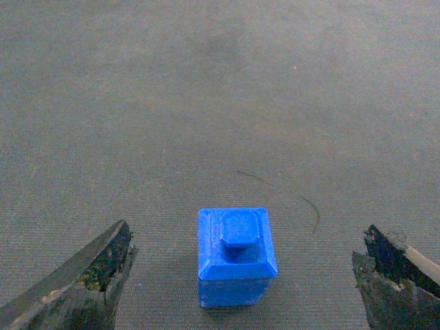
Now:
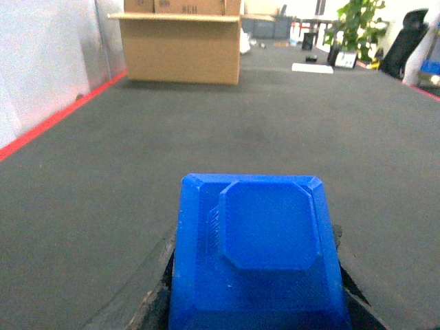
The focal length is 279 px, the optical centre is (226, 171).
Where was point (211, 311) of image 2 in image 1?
moved
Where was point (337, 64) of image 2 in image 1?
out of view
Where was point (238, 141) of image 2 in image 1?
[198, 60]
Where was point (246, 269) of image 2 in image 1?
moved
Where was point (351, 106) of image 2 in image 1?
[367, 8]
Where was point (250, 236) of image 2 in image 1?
moved
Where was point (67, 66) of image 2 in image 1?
out of view
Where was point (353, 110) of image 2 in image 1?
[369, 14]
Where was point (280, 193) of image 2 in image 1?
moved
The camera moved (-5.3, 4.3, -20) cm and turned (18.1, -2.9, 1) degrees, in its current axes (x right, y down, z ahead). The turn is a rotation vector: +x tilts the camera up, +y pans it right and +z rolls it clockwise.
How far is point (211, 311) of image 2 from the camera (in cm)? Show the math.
Match in image 1: it moved, so can't triangulate
Estimated depth ≈ 6.2 cm
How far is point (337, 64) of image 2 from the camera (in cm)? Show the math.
Match in image 1: out of view, so can't triangulate
Estimated depth ≈ 156.4 cm
